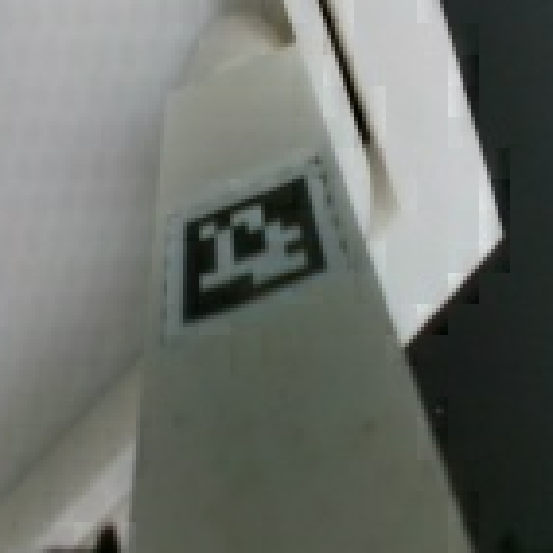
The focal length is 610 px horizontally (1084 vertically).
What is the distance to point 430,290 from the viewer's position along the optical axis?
0.518ft

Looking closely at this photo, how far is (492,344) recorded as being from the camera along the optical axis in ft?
0.65

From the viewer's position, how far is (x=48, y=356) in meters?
0.18

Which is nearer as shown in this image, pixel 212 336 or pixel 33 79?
pixel 212 336

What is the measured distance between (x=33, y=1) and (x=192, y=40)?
4.0 centimetres

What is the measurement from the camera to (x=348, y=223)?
0.09 meters

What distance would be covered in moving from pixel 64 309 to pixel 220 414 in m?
0.12

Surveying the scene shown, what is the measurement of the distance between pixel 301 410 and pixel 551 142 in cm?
14.0

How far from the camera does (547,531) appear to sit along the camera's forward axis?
222 mm

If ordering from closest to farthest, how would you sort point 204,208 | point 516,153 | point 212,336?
point 212,336 < point 204,208 < point 516,153

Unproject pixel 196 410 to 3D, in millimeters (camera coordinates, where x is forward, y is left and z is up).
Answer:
(75, 10, -9)

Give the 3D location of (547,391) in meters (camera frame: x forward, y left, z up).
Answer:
(0.206, -0.090, -0.021)

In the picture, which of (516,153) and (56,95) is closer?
(56,95)

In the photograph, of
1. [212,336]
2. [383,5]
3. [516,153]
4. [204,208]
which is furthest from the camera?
[516,153]

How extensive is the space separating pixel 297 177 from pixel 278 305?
2.3cm

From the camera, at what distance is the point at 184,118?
0.421 ft

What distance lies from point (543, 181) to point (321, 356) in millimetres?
135

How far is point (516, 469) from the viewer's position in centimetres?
21.3

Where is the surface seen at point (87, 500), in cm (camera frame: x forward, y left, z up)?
(16.5, 5.1, -3.4)

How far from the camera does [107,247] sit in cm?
17.3

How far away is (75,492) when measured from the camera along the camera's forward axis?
16.7 cm

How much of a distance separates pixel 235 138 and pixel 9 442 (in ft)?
0.35

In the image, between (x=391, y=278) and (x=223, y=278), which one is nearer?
(x=223, y=278)
